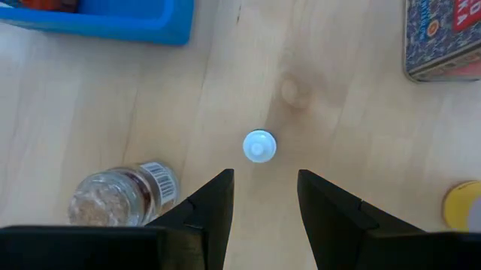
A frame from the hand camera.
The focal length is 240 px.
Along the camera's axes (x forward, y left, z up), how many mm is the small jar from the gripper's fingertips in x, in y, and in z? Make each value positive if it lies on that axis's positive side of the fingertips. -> (13, 70, -11)
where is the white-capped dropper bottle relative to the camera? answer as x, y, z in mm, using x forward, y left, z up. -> (129, -9, -5)
